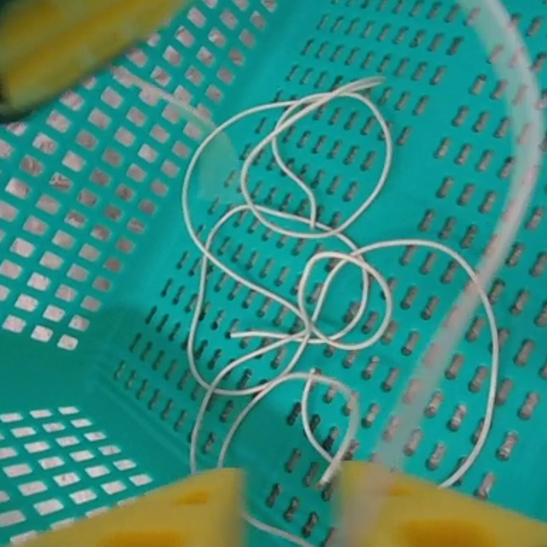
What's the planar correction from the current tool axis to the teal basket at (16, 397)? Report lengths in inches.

4.5 inches left, then 2.8 inches down

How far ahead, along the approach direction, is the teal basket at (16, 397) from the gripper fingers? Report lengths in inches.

4.8 inches

